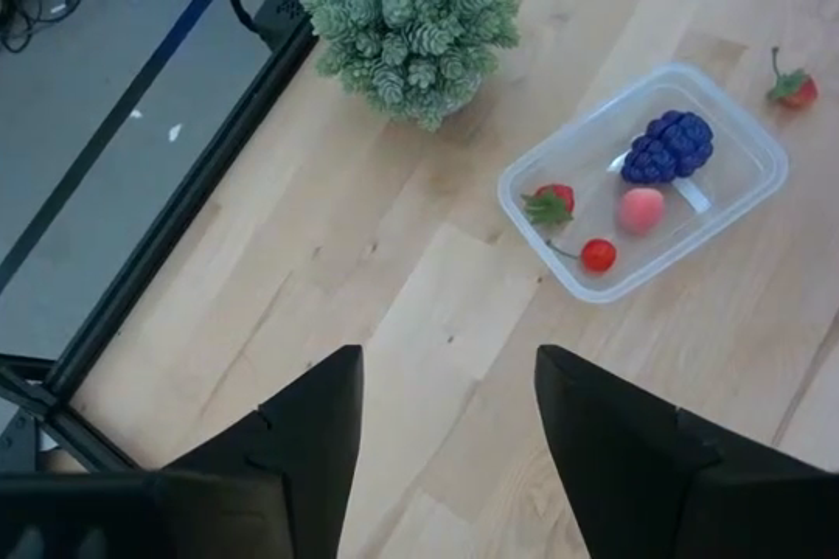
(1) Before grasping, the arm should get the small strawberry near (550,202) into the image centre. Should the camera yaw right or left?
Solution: right
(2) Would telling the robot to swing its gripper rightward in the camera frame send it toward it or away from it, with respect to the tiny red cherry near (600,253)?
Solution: toward it
